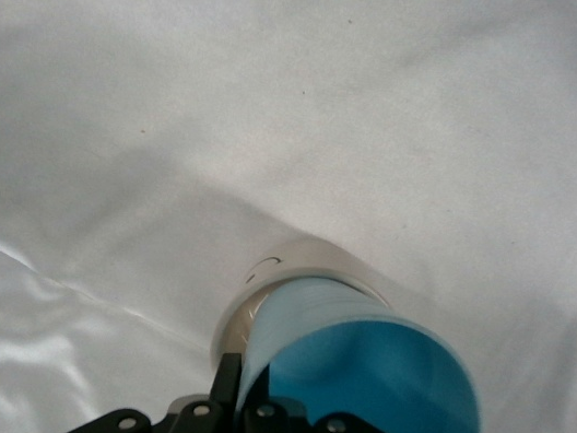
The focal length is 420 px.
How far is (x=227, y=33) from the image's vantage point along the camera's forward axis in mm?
253

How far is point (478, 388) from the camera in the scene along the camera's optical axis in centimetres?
29.4

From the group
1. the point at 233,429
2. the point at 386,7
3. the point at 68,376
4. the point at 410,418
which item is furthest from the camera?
the point at 68,376

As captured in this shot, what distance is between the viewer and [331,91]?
259 mm

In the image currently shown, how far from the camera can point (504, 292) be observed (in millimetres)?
281

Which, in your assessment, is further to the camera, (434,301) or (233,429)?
(434,301)

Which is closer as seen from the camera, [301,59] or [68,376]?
[301,59]

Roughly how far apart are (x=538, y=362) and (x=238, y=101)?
26.5cm

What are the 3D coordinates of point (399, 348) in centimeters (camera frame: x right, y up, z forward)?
(5.4, -6.4, 20.7)

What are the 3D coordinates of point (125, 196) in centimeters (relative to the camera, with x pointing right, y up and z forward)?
(-10.7, 1.3, 27.3)

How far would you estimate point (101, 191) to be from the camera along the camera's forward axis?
27.2 cm

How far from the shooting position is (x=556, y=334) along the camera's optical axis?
0.939 ft

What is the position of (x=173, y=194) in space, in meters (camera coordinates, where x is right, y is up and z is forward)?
(-0.075, 0.014, 0.272)

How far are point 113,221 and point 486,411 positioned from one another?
0.290 metres

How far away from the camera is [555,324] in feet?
0.934

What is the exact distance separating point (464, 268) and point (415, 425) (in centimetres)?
13.3

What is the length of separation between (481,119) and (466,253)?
0.083 m

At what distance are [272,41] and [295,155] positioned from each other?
0.069 metres

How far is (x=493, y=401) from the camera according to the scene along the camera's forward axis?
0.296m

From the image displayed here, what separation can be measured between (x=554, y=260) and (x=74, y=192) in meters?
0.315

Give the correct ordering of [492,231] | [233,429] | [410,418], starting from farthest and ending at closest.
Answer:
[492,231] → [410,418] → [233,429]

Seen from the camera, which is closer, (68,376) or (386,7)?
(386,7)

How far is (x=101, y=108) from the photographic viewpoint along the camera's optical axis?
26.3 cm
